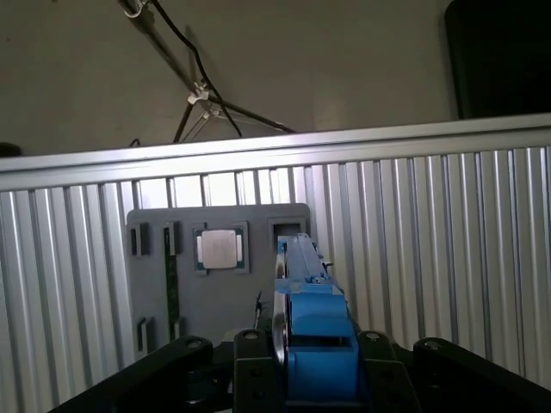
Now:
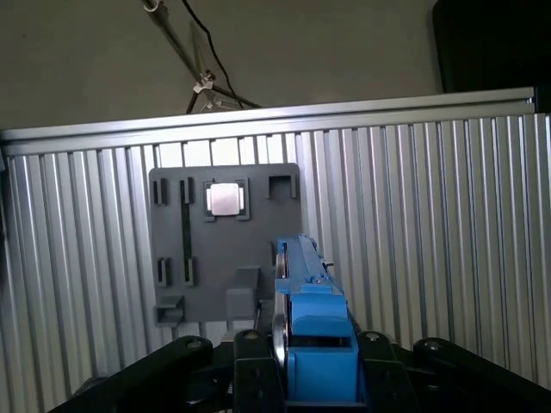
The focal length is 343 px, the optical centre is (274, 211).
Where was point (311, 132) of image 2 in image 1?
[324, 164]
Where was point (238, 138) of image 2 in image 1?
[235, 173]
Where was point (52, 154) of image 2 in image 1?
[10, 192]
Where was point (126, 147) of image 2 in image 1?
[99, 184]
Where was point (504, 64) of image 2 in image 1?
[523, 72]
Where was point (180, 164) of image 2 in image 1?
[165, 204]
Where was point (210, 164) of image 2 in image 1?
[202, 205]
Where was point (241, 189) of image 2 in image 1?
[239, 237]
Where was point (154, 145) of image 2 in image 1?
[133, 182]
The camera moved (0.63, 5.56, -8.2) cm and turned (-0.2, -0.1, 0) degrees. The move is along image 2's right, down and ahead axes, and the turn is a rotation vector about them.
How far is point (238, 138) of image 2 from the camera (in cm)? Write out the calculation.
Same point in image 1: (235, 173)
Lens distortion: small
Corrected for the turn = (235, 173) rotated by (0.2, 0.1, 0) degrees = (236, 172)
Disparity in y = 172 - 138 = 34 px
Pixels from centre = 172 - 211 = -39 px
Depth = (focal length · move down - pixels from centre · move ahead) / disparity = (343 · 5.56 - (-39) · (-8.2)) / 34 = (1907.08 - 319.8) / 34 = 1587.28 / 34 = 46.7 cm
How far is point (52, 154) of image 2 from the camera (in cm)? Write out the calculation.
Same point in image 1: (10, 192)
Lens distortion: small
Corrected for the turn = (10, 192) rotated by (0.2, 0.1, 0) degrees = (11, 191)
Disparity in x = 11 - 52 = -41 px
Pixels from centre = 11 - 274 = -263 px
Depth = (focal length · move right - pixels from centre · move ahead) / disparity = (343 · 0.63 - (-263) · (-8.2)) / (-41) = (216.09 - 2156.6) / (-41) = -1940.51 / (-41) = 47.3 cm
